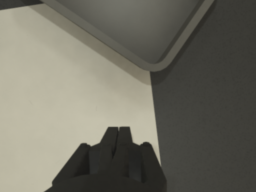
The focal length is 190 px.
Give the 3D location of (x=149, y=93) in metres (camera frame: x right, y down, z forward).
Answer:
(0.025, -0.003, 0.218)

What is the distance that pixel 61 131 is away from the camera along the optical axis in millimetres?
227

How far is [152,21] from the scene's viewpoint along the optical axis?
0.663 feet

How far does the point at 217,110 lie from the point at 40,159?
8.81 inches

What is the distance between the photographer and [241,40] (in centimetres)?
20.8

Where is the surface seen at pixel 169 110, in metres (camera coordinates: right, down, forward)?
(0.049, 0.016, 0.222)

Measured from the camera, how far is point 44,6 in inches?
7.99

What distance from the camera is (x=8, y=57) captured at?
212 mm

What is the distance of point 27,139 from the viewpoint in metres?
0.23

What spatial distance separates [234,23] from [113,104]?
16.5cm

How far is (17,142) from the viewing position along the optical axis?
0.23 metres

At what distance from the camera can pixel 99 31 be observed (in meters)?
0.17

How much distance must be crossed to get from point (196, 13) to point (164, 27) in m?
0.04
